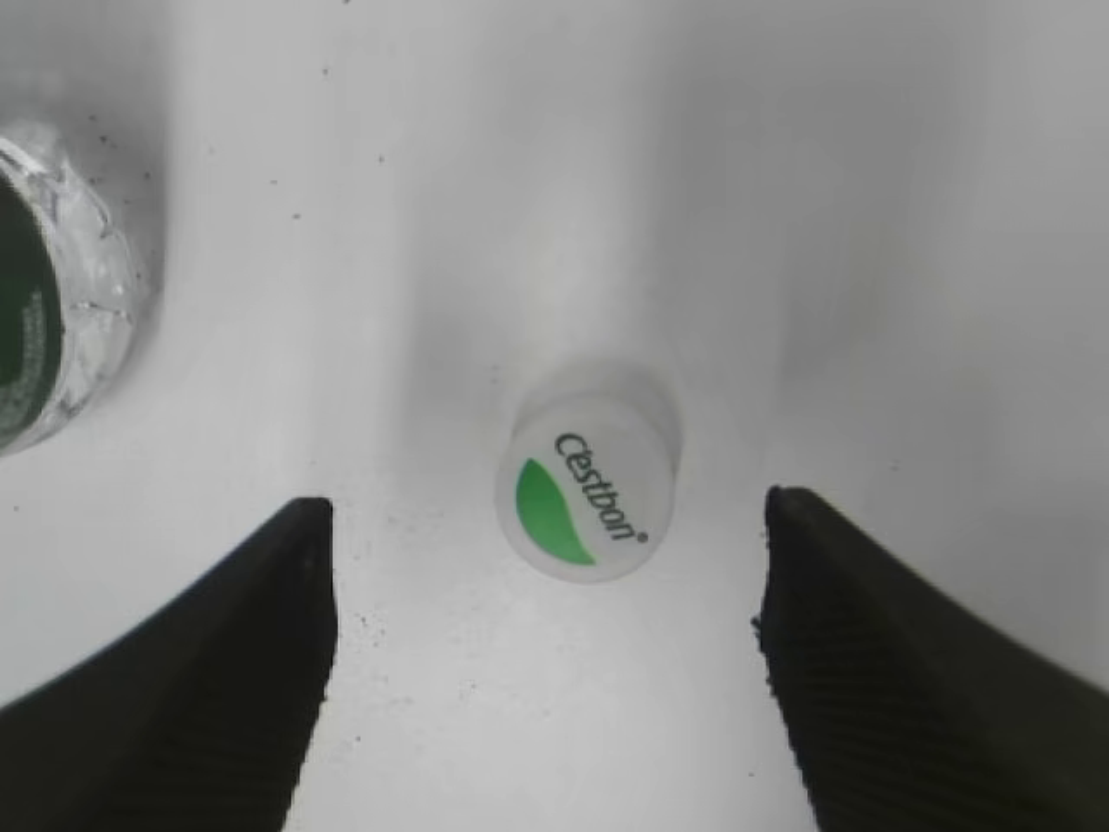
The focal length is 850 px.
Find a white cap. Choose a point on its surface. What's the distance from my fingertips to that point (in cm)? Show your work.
Where the fingertips would meet: at (550, 562), depth ≈ 12.1 cm
White cap: at (586, 472), depth ≈ 14.3 cm
Forward = object depth - fingertip depth = 14.3 - 12.1 = 2.2 cm
Right of the fingertips ≈ 0.6 cm
Down from the fingertips ≈ -1.1 cm
Total distance = √(forward² + right² + down²) = √(2.2² + 0.6² + (-1.1)²) = 2.5 cm
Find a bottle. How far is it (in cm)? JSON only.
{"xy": [71, 273], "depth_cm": 13.7}
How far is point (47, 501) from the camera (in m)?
0.173
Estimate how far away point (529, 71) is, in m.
0.146
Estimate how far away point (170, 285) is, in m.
0.160
